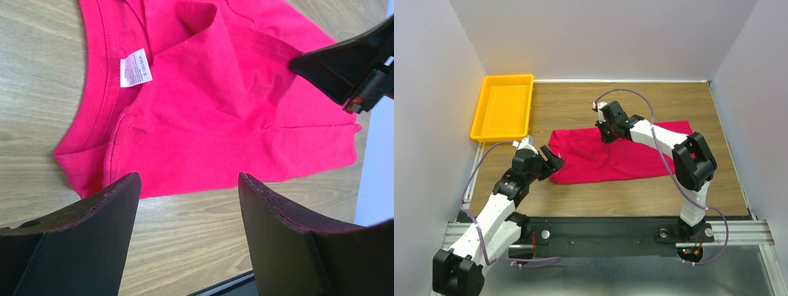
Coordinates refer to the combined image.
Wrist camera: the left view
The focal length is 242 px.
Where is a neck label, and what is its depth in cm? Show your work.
Location: (134, 68)
Endpoints: (128, 55), (136, 84)
Size in pixels = sqrt((136 - 128)**2 + (84 - 55)**2) = 30 px
Real size ~ 2.6 cm
Distance = focal length * real size / size in pixels = 242 * 2.6 / 30 = 21.0 cm
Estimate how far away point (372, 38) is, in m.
0.213
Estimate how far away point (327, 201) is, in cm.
56.2
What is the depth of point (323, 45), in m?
0.445
